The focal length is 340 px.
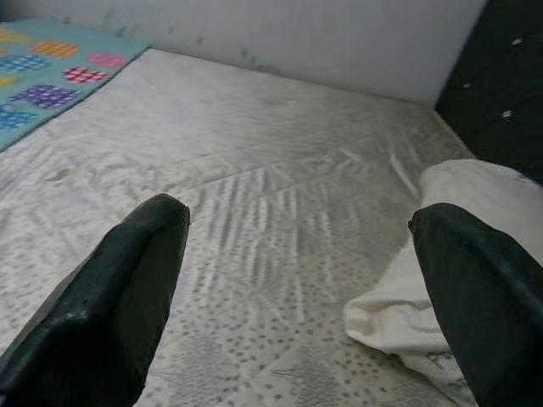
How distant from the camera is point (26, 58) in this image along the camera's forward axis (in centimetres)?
107.1

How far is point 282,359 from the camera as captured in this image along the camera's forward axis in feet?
1.603

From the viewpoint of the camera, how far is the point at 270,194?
79.0cm

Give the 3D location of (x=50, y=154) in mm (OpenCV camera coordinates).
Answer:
(-478, -97, 748)

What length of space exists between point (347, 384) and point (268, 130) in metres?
0.740

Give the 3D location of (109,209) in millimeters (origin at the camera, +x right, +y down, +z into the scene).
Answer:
(-307, 17, 657)

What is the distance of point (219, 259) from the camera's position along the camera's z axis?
606mm

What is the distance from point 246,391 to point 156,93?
3.017ft

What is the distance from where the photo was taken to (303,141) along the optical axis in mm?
1037

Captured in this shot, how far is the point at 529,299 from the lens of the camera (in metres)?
0.062

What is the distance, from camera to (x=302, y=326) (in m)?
0.538

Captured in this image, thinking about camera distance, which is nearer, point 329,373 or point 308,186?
point 329,373

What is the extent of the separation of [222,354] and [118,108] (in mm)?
763

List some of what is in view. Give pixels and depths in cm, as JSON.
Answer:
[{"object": "pillow", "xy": [404, 307], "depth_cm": 50.0}]

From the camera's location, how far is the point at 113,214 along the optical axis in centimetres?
64.8

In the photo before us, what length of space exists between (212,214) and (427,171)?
557 mm

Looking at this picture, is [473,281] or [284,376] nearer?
[473,281]
